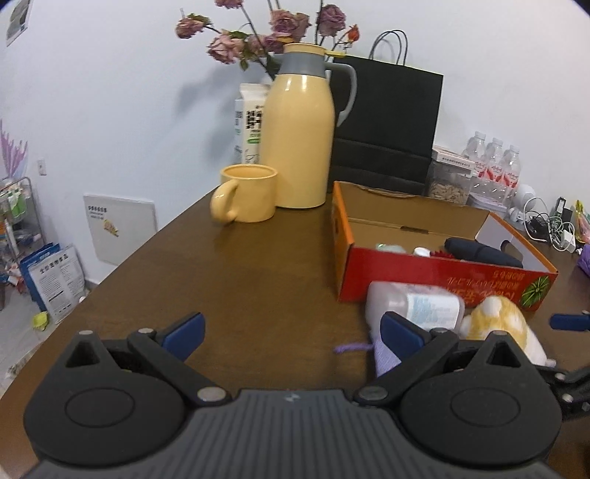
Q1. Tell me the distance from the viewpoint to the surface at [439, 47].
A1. About 19.5 inches

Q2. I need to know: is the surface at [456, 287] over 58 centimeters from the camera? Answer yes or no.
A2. No

